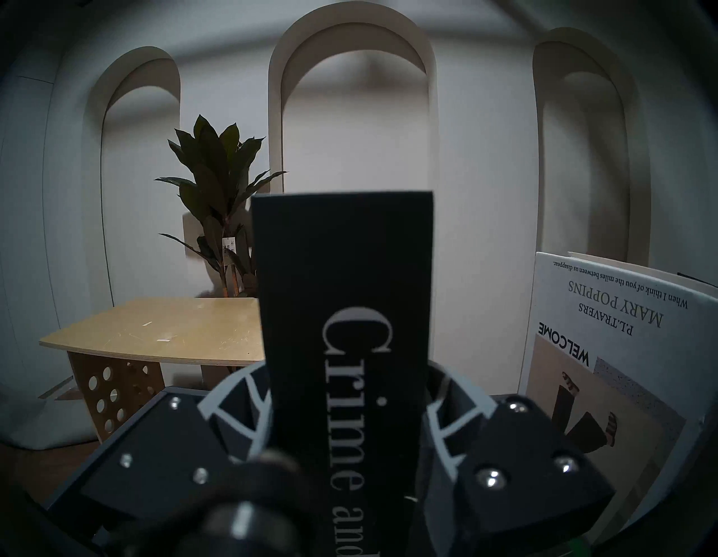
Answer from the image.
Estimate the real-world distance between pixel (96, 179) and pixel (548, 106). Use centimeters. Tell me briefly.
Around 277 centimetres.
Estimate the real-world distance between pixel (222, 189) and pixel (510, 323). Use centimeters. Tell me briefly.
Around 149 centimetres.
Estimate the real-world distance between pixel (383, 234) and pixel (339, 113). Use centimeters. Tell me briefly.
Around 155 centimetres.
Range to pixel (339, 113), in centimeters? Tell me briefly.
Pixel (339, 113) sits about 137 centimetres away.
Find the depth of pixel (383, 234). Use centimeters. Tell me briefly.
I'd say 7 centimetres.
